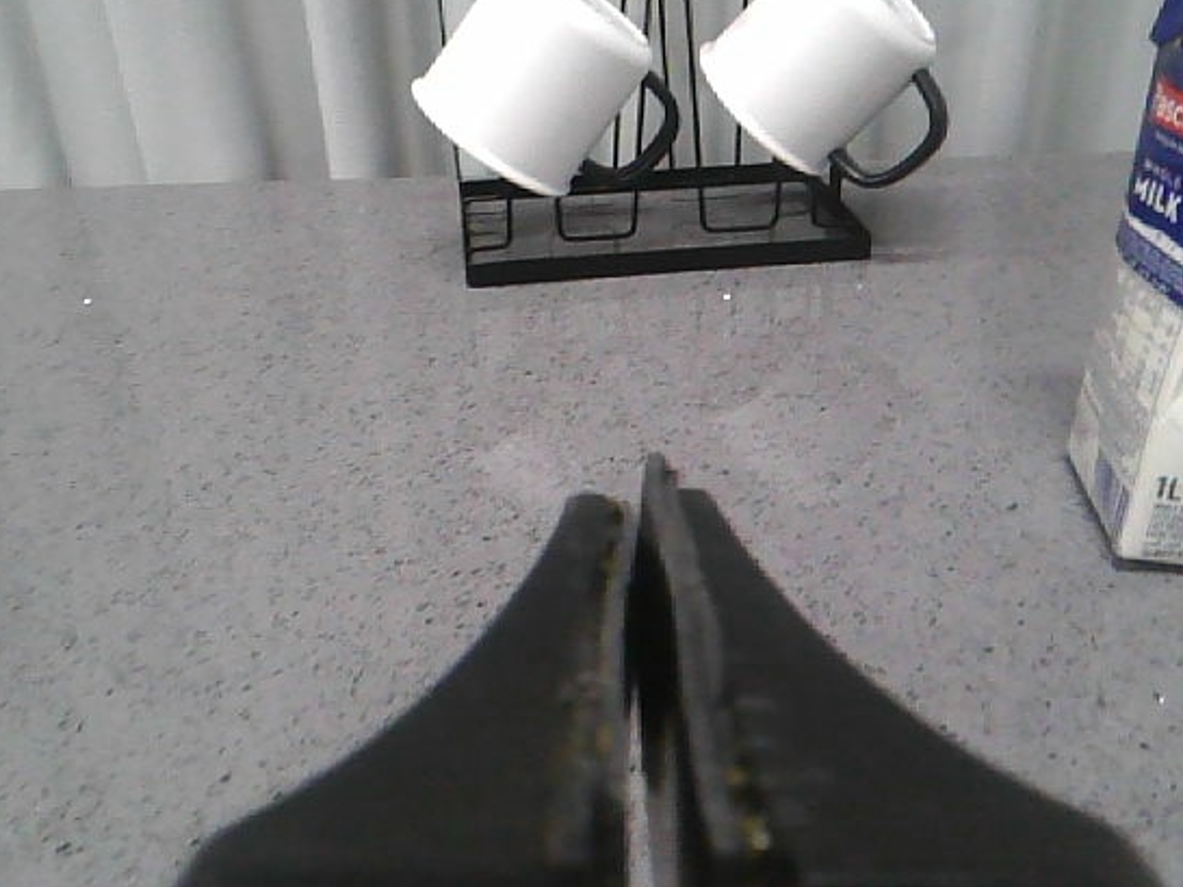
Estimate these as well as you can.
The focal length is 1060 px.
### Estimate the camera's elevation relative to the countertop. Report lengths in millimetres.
The camera is at 246 millimetres.

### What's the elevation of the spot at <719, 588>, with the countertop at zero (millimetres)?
It's 182 millimetres up.

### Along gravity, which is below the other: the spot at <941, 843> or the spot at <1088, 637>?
It's the spot at <1088, 637>.

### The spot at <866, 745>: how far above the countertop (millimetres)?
Its height is 190 millimetres.

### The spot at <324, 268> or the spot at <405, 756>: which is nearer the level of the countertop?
The spot at <324, 268> is lower.

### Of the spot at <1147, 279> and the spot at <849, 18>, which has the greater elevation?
The spot at <849, 18> is higher.

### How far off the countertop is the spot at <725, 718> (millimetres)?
It's 188 millimetres up.

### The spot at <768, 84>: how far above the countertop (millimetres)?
It's 106 millimetres up.

